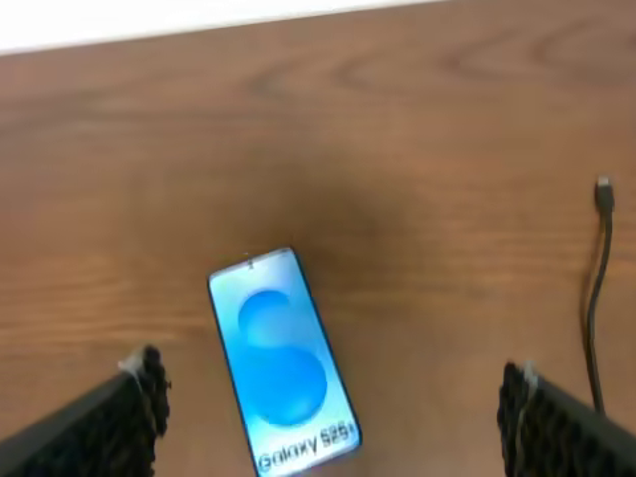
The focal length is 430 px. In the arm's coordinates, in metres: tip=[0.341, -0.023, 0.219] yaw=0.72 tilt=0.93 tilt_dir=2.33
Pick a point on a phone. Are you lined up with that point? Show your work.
Phone: at (284, 361)
Spot straight below the gripper: (347, 436)
Gap right in the image ~ -0.045 m
Gap up in the image ~ 0.050 m
Image right, in the arm's axes = (cos(yaw), sin(yaw)) = (cos(0.72), sin(0.72)) = (0.752, 0.659)
Image up, in the arm's axes = (-sin(yaw), cos(yaw)) = (-0.659, 0.752)
Move = gap right * image right + gap up * image up = -0.045 * (0.752, 0.659) + 0.050 * (-0.659, 0.752) = (-0.067, 0.008) m
New position = tip + move = (0.341, -0.023) + (-0.067, 0.008) = (0.274, -0.015) m
Distance to move = sqrt((-0.067)**2 + 0.008**2) = 0.067 m
Lined up (within 0.02 m)? 0.067 >= 0.02, so no
